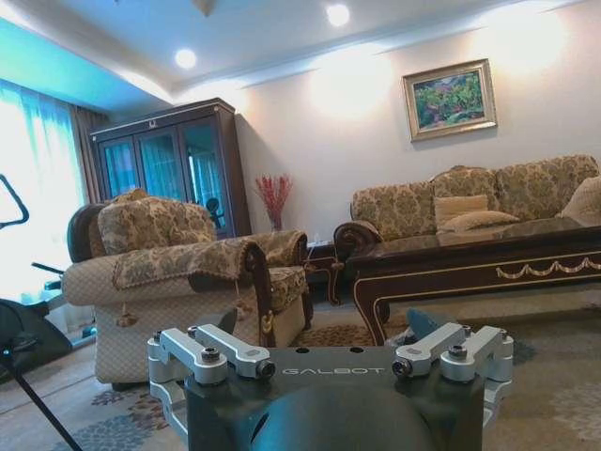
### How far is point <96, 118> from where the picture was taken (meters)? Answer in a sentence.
The depth is 4.3m.

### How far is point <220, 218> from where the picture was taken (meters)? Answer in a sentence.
The depth is 3.8m.

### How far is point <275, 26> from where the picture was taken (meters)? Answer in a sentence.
The depth is 3.4m.

